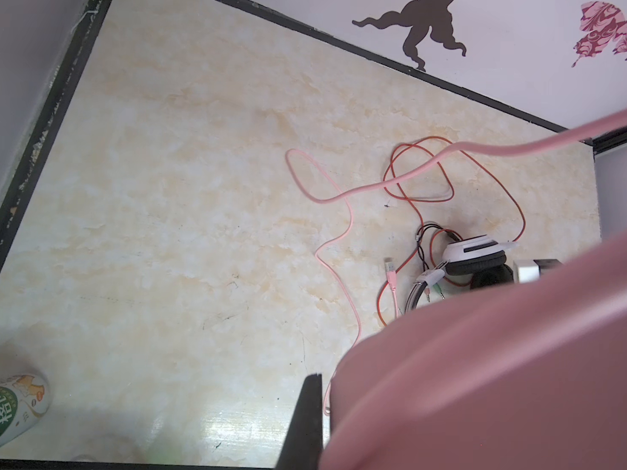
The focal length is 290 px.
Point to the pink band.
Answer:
[555,362]

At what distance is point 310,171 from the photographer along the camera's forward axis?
1.691 ft

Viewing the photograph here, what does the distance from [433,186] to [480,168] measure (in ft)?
0.445

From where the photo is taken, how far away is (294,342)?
457mm

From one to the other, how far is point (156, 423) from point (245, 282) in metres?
0.205

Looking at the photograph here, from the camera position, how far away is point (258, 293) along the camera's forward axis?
45.8 cm

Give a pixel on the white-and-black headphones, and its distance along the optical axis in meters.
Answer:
(472, 253), 0.460 meters

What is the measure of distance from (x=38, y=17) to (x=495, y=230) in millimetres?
861

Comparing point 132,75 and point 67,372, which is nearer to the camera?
point 67,372

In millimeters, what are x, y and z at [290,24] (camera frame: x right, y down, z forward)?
(-46, -397, 571)

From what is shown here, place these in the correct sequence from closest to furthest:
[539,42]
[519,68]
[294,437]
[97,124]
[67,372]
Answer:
1. [294,437]
2. [67,372]
3. [97,124]
4. [539,42]
5. [519,68]

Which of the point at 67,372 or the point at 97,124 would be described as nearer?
the point at 67,372

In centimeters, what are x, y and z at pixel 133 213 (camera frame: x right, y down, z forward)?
(-26.7, -3.0, 43.9)

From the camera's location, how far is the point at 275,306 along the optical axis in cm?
46.1

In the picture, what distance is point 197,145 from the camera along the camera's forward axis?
1.570ft

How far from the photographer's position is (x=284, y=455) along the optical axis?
66 mm

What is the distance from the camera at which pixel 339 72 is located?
1.862ft

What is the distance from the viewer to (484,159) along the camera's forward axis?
61.4 centimetres

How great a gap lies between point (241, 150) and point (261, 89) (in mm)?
121
